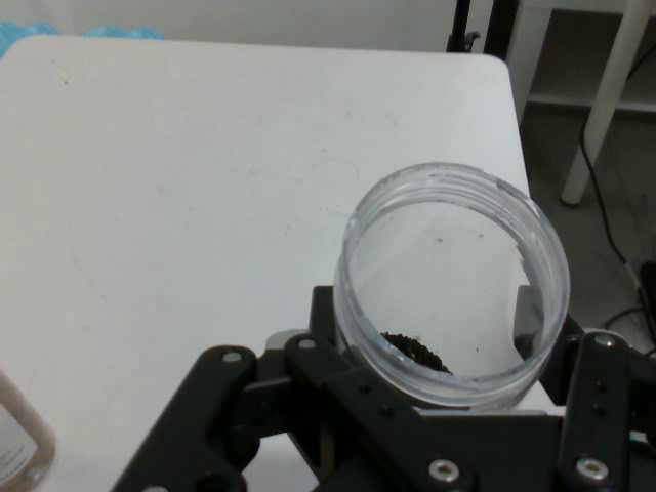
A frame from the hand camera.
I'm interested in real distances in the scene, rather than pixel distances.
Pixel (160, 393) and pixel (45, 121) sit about 36 cm from each other.
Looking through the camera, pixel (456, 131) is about 64 cm away.
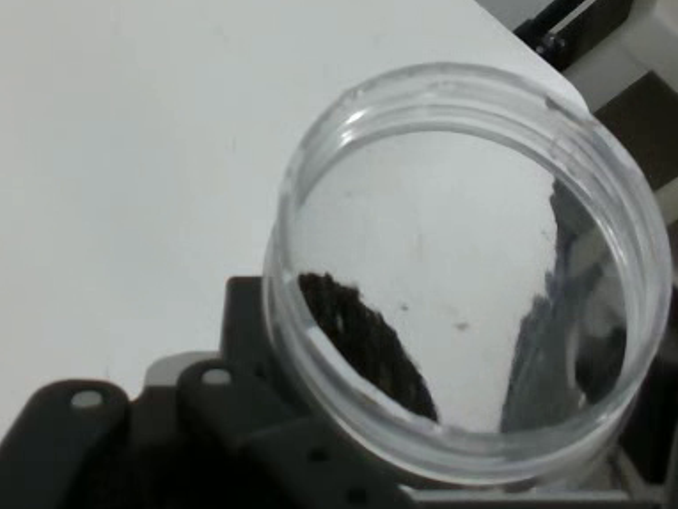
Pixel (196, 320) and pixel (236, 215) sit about 7 cm from each other.
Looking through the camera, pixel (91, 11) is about 59 cm away.
